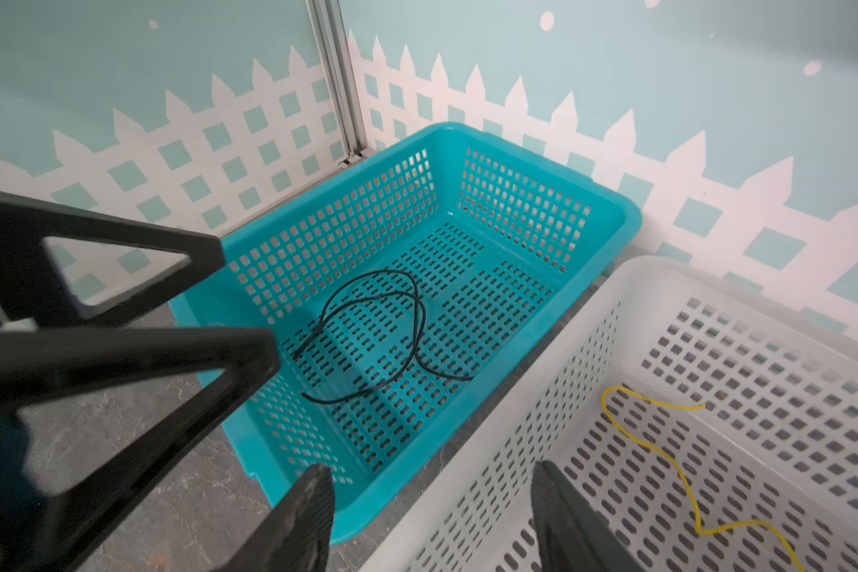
<question>Is the arm lined up on the teal basket at 503,230, give or take 4 cm?</question>
<answer>No</answer>
<question>Can you see if the white basket at 805,451 is left of the fingertips?</question>
<answer>No</answer>
